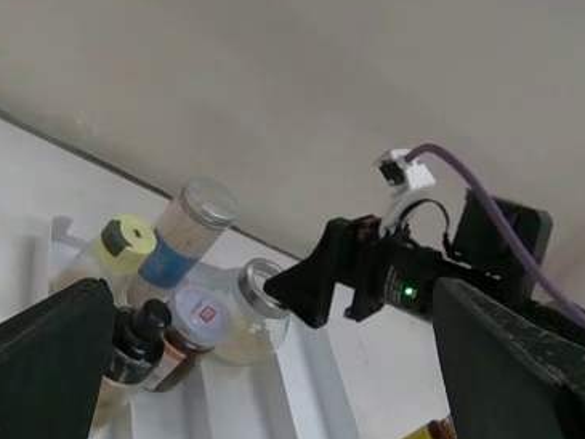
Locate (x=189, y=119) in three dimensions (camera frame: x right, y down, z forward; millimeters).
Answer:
(-128, -125, 785)

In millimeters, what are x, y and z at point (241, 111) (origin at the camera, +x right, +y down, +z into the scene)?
(-64, -136, 790)

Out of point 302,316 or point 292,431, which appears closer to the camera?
point 302,316

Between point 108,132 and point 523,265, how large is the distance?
1.714 ft

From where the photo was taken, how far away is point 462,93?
830 mm

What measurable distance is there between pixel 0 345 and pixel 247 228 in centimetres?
82.4

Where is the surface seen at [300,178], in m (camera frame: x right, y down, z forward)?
(0.011, -0.057, 0.877)

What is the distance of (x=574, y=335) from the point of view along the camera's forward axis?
45.5 cm

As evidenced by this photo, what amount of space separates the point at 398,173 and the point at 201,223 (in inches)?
7.39

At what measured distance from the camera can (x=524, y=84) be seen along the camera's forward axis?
0.835 m

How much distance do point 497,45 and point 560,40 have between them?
8.6 centimetres

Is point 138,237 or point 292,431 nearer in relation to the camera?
point 138,237

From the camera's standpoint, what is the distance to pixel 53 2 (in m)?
0.665

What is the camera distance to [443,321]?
140mm

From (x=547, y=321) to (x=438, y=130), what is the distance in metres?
0.443

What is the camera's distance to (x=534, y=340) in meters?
0.103

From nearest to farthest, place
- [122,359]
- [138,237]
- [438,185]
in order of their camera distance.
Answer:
[122,359], [138,237], [438,185]

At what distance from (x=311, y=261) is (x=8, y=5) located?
426mm

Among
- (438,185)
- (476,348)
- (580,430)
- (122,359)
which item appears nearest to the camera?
(580,430)

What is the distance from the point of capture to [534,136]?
0.899 m

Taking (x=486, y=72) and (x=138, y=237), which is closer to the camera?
(x=138, y=237)

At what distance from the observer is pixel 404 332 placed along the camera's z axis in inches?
39.98

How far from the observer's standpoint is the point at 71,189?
72.0 cm
